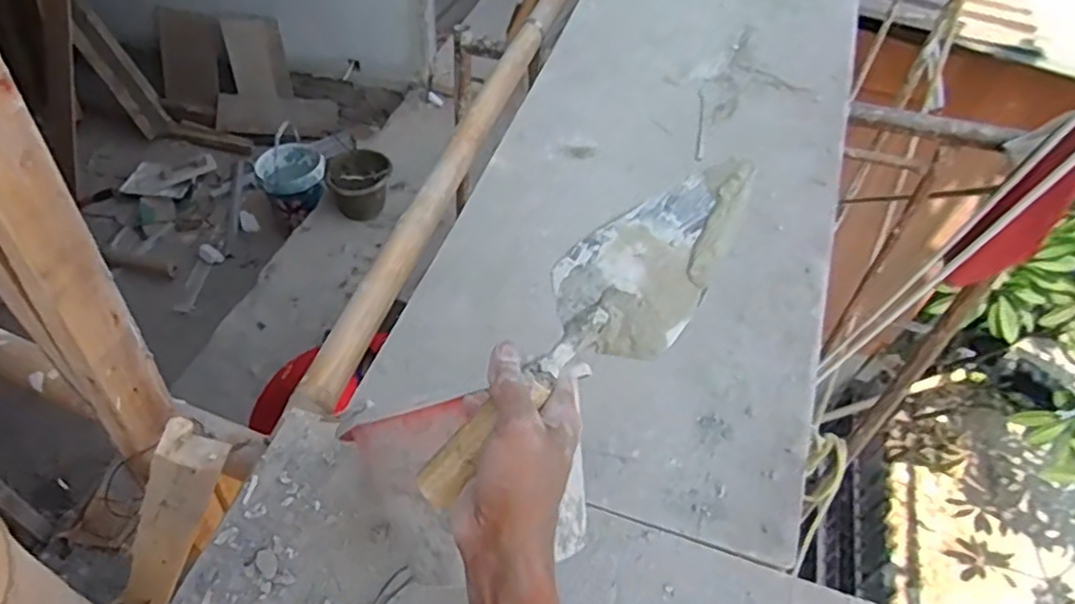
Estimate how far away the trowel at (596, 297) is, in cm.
42.6
